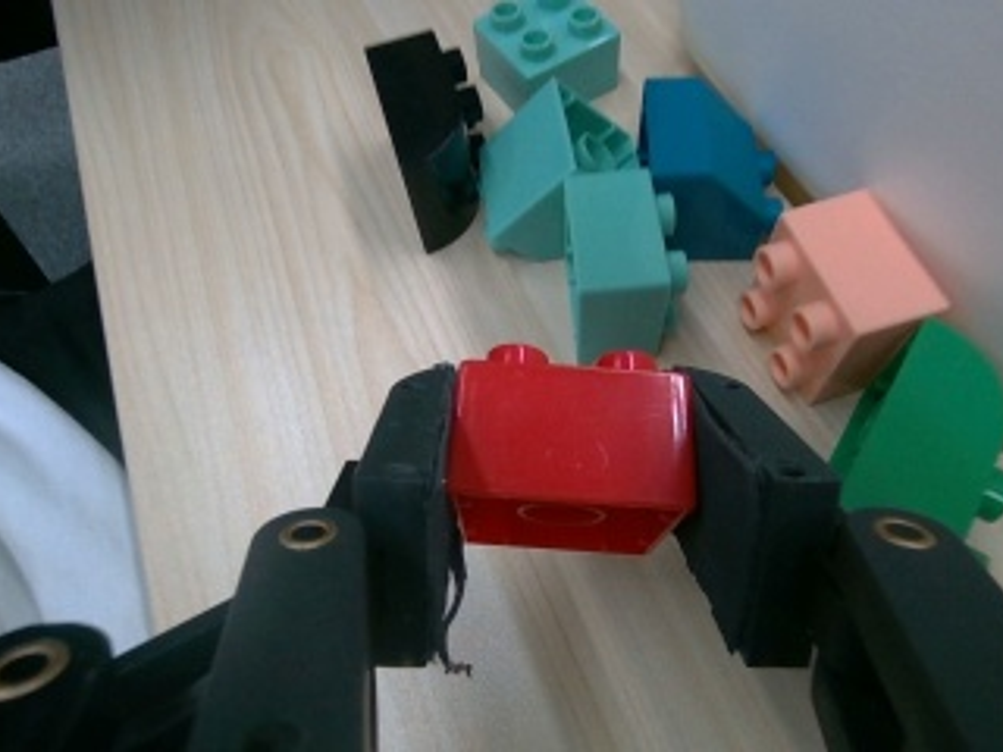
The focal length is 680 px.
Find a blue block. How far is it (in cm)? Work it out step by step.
Pixel: (709, 164)
Edges: (711, 89), (711, 258)
Span in pixels = 258 − 89 = 169 px
Physical span ≈ 4.0 cm
Distance from the camera = focal length × physical span / span in pixels = 680 × 4.0 / 169 = 16.1 cm
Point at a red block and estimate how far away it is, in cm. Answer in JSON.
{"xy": [572, 440], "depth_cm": 9.0}
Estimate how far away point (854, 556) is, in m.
0.066
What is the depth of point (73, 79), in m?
0.232
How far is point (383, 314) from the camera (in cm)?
17.6
